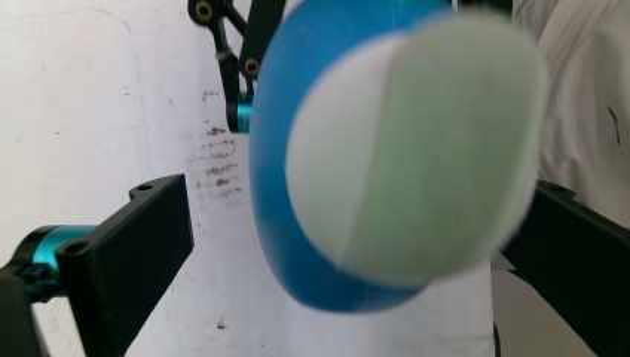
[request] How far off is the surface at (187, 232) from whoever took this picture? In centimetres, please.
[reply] around 10 centimetres
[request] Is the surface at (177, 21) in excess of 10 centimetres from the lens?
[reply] yes
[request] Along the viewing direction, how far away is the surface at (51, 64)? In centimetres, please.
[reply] around 28 centimetres
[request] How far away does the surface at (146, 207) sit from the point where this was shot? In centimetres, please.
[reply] around 8 centimetres
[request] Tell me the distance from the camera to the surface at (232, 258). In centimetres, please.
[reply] around 30 centimetres
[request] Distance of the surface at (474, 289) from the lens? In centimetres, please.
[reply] around 30 centimetres
